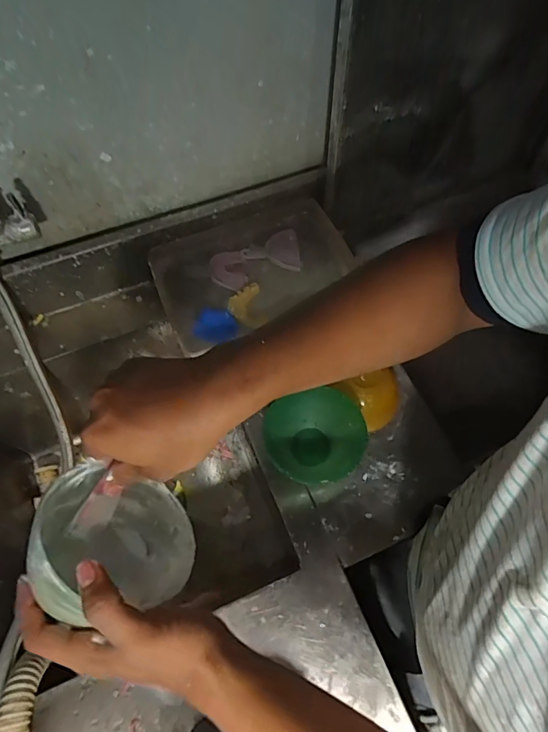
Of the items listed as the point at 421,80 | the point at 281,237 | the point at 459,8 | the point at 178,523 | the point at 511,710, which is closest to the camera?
the point at 511,710

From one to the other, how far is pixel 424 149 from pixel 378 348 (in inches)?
17.89

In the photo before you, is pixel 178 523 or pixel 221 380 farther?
pixel 178 523

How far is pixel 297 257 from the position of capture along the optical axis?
2.193 ft

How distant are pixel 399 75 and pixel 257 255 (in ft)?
0.96

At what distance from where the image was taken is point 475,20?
0.51 meters

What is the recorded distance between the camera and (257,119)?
0.56 meters

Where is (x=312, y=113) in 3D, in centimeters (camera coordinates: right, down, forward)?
(5.2, -33.7, 58.0)

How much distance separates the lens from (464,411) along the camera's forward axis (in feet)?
2.98

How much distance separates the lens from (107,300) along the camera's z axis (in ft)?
2.17

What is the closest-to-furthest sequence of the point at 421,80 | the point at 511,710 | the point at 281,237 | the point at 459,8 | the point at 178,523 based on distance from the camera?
the point at 511,710
the point at 178,523
the point at 459,8
the point at 421,80
the point at 281,237

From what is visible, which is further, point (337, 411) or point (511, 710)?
point (337, 411)

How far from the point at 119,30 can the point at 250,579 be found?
0.83m

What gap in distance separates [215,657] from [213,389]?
18.6 cm

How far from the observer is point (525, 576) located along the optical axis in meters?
0.28

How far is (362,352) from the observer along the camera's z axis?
0.34 metres

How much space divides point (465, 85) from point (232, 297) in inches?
16.54

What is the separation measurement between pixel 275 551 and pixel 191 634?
1.768 ft

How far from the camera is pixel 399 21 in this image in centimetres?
46.8

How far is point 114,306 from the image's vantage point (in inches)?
26.01

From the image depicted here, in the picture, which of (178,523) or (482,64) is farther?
(482,64)

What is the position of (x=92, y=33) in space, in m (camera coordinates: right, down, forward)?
(-0.172, -0.315, 0.414)

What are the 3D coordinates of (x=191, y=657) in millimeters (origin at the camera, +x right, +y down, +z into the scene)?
(-56, 199, 290)
